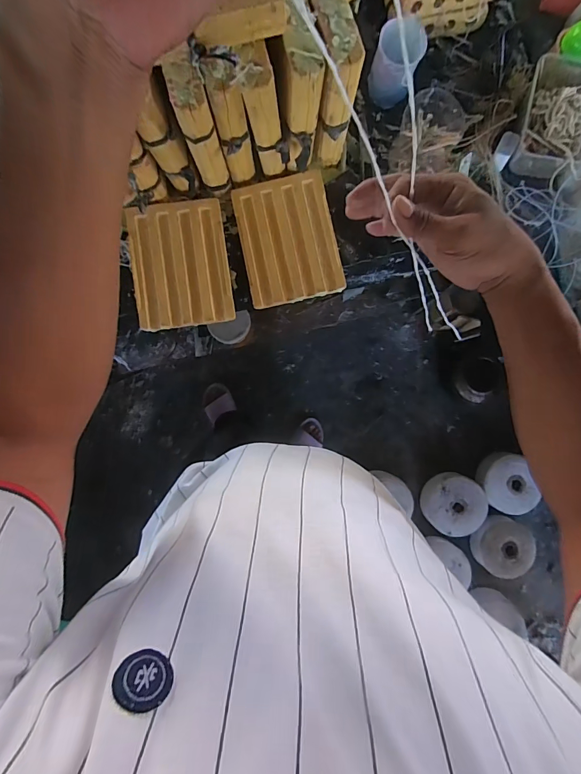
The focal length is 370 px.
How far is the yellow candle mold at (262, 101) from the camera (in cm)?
57.2
